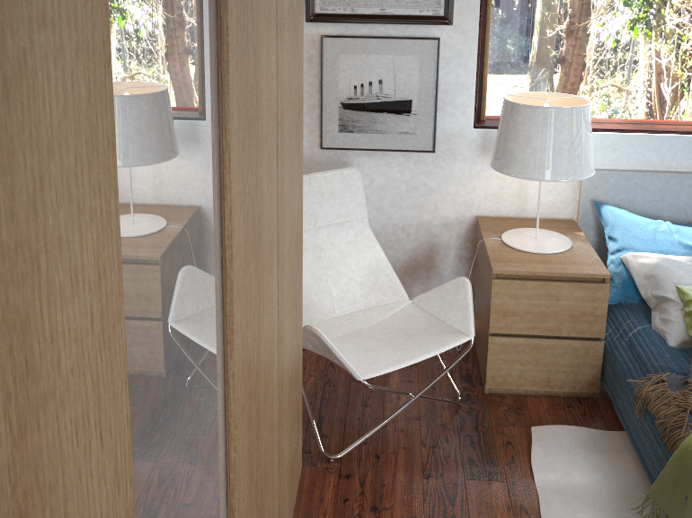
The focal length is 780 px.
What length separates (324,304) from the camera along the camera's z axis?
307 cm

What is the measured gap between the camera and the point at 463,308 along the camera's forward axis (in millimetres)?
2909

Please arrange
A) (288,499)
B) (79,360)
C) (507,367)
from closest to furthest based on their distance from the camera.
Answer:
(79,360)
(288,499)
(507,367)

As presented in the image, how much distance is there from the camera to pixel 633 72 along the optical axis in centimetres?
337

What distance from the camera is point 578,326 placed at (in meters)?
2.99

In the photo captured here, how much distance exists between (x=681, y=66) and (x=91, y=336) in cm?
332

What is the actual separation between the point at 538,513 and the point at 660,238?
1.27 meters

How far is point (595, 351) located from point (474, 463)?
664 millimetres

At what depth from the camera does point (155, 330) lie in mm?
845

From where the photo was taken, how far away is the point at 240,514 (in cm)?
135

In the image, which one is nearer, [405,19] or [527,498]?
[527,498]

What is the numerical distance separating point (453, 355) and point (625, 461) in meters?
0.86

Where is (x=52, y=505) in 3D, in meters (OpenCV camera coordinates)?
(-0.20, 0.17, 0.58)

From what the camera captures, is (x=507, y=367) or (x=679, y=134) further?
(x=679, y=134)

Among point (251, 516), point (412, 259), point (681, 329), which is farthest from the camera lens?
point (412, 259)

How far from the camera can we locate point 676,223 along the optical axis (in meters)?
3.34

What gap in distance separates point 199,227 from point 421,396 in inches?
76.8

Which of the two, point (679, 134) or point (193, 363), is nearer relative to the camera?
point (193, 363)

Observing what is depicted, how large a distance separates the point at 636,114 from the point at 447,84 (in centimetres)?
88

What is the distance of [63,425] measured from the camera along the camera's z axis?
585mm

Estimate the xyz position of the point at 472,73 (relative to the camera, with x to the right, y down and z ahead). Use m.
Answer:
(0.54, -0.79, 3.28)

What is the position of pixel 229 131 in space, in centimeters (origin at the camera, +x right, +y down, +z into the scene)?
(-16, -18, 109)

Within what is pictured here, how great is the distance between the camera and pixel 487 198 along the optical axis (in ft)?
11.4
